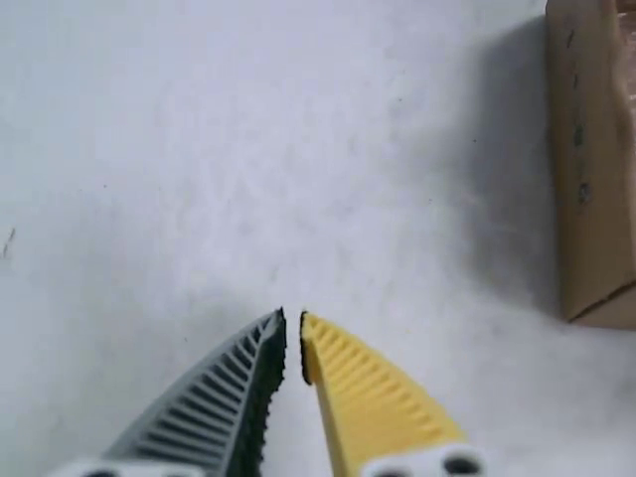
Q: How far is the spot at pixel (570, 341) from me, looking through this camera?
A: 15.6 cm
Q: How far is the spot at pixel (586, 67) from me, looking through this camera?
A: 15.4 cm
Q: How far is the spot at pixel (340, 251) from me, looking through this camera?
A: 17.7 cm
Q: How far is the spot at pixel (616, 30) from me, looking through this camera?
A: 13.7 cm
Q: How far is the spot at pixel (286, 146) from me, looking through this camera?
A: 19.9 cm
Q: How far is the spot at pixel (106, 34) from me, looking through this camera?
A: 23.7 cm
